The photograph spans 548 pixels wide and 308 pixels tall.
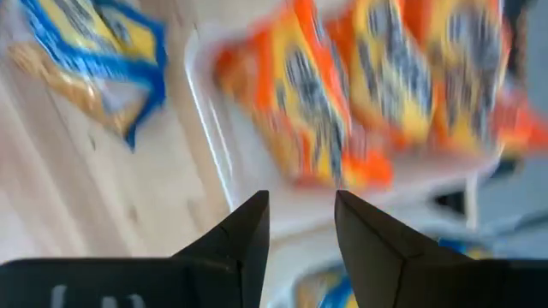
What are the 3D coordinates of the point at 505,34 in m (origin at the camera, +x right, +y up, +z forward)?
(0.125, 0.066, 0.151)

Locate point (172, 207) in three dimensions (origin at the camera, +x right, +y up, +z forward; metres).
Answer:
(-0.100, -0.050, 0.269)

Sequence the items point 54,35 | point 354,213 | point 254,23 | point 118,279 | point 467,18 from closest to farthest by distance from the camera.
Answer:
1. point 118,279
2. point 354,213
3. point 467,18
4. point 54,35
5. point 254,23

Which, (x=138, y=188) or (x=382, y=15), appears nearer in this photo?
(x=382, y=15)

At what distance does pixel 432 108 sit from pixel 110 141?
0.850 ft

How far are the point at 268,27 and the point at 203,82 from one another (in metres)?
0.101

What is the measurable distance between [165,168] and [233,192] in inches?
2.65

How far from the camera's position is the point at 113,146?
0.250m

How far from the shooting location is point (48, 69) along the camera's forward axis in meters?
0.193

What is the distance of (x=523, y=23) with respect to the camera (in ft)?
0.790

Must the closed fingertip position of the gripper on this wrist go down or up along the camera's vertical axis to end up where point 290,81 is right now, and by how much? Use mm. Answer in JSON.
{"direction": "up", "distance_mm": 61}

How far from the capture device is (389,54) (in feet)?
0.550

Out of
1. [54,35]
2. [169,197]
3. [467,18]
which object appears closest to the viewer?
[467,18]

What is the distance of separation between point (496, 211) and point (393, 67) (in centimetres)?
23.4

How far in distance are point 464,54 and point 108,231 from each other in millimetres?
325

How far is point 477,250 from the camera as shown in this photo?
22.3cm

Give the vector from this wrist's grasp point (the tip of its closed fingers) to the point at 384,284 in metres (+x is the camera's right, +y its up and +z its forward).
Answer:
(0.016, -0.013, -0.042)

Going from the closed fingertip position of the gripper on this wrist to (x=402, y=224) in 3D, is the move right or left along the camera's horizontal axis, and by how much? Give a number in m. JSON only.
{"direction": "right", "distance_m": 0.024}

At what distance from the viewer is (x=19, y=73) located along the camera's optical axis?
0.230 meters

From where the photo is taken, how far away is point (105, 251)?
0.907ft

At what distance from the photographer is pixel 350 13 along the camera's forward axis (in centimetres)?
17.2

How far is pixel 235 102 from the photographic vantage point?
9.71 inches

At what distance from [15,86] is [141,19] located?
0.145 m

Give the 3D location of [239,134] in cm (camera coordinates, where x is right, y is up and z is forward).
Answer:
(-3.3, 2.0, 25.4)

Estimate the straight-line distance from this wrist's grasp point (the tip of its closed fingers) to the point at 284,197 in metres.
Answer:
0.167

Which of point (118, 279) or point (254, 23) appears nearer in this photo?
point (118, 279)
